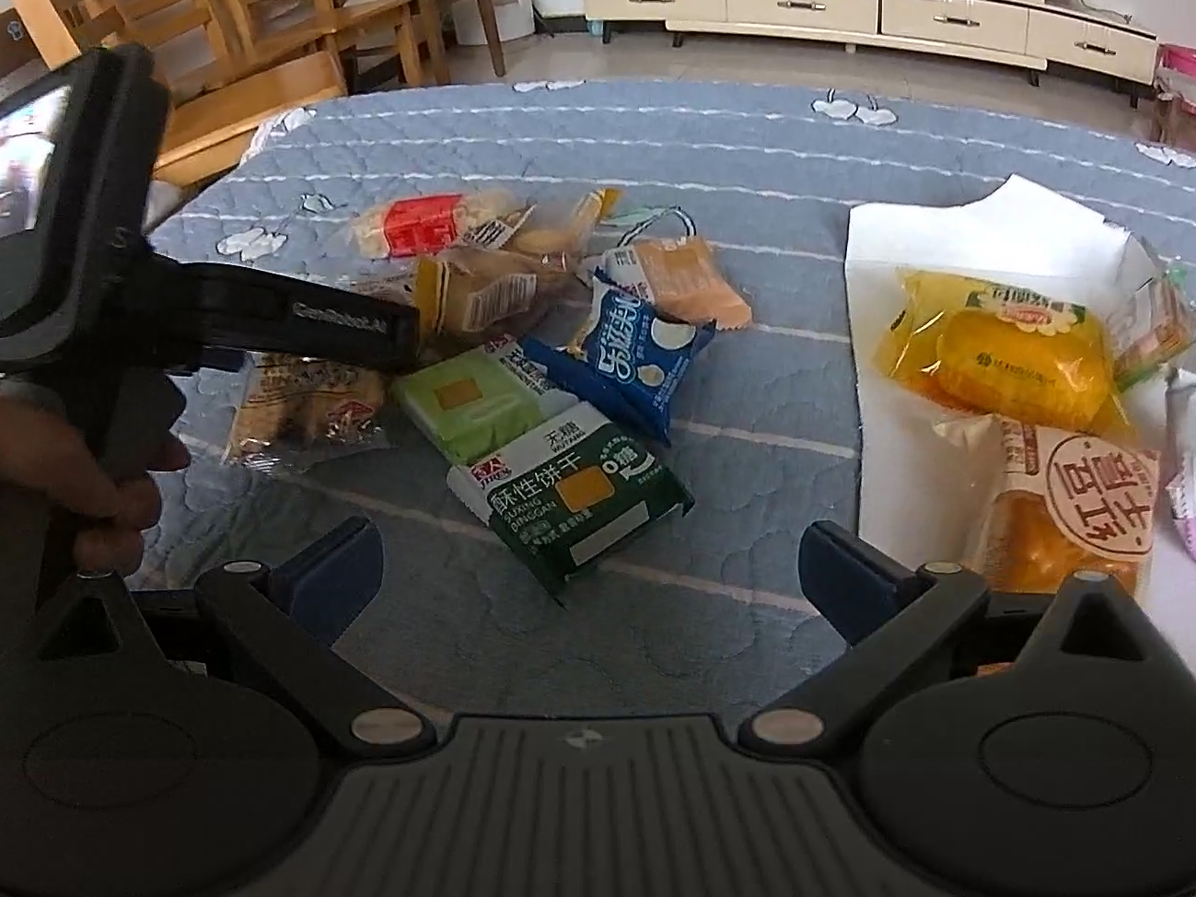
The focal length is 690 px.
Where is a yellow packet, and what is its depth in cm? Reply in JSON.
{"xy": [1017, 355], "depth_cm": 20.8}
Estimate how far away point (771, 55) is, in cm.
220.4
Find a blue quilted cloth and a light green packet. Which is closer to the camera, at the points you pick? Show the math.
Blue quilted cloth: at (769, 176), depth ~ 39.4 cm
Light green packet: at (470, 406), depth ~ 24.1 cm
Comparison: 24.1 < 39.4
Closer to the camera: light green packet
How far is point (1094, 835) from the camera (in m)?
0.035
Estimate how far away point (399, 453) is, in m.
0.248
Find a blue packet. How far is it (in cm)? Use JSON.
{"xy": [631, 365], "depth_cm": 25.4}
